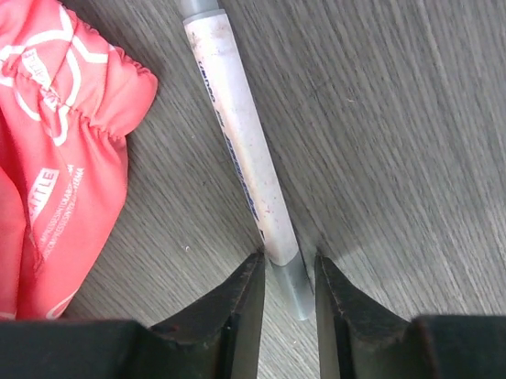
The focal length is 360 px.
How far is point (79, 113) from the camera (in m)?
0.104
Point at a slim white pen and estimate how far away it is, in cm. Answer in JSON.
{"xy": [206, 23], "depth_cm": 10.1}
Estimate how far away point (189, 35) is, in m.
0.105
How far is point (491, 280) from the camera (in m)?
0.159
